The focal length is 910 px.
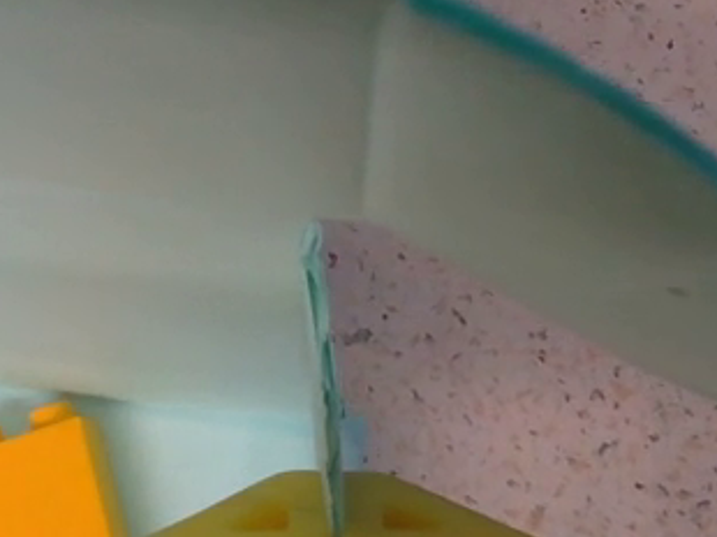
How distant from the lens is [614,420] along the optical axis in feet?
0.749

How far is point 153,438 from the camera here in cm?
21.0

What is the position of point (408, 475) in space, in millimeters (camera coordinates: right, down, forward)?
(12, 48, 220)

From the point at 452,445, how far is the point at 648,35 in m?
0.131

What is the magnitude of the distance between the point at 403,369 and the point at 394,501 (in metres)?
0.141

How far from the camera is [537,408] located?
22.7cm

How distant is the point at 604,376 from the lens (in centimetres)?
23.1

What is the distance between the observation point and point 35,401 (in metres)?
0.211

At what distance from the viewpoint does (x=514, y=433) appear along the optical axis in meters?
0.225

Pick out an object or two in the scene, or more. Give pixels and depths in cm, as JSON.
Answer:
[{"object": "orange brick", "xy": [26, 512], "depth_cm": 18.5}]

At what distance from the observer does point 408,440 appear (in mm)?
222

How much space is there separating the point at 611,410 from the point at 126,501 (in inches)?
4.63

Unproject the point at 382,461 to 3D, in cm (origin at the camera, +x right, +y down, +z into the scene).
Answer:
(0.6, 4.5, 22.0)

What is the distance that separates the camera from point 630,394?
230mm
